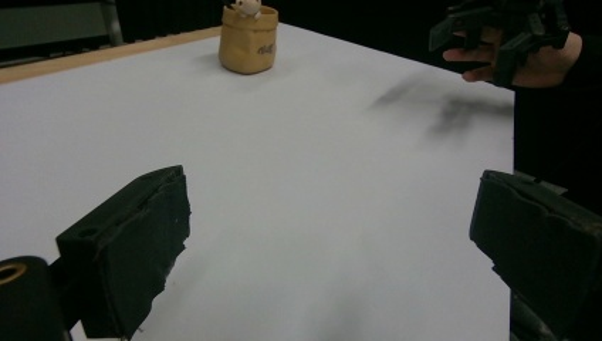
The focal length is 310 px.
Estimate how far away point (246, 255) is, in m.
0.200
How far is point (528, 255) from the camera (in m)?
0.069
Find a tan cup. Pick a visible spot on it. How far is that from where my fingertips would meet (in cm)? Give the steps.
Where the fingertips would meet: pixel (327, 191), depth ≈ 11.4 cm
Tan cup: pixel (247, 39), depth ≈ 40.7 cm
Ahead = object depth − fingertip depth = 40.7 − 11.4 = 29.3 cm
Right of the fingertips ≈ -8.0 cm
Down from the fingertips ≈ -18.2 cm
Total distance = √(ahead² + right² + down²) = √(29.3² + (-8.0)² + (-18.2)²) = 35.4 cm
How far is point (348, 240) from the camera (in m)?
0.221
